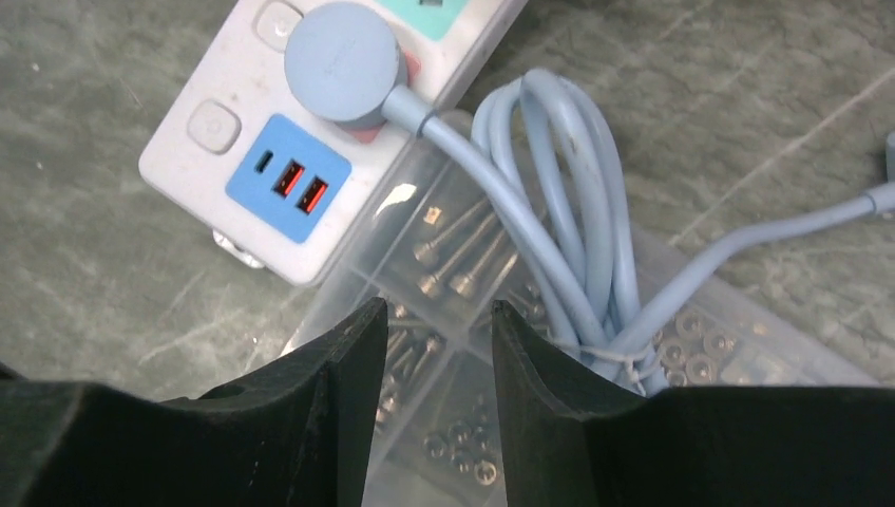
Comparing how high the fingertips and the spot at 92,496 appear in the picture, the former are higher.
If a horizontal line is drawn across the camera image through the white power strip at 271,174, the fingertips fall below it.
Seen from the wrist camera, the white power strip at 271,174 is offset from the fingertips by 2 in left.
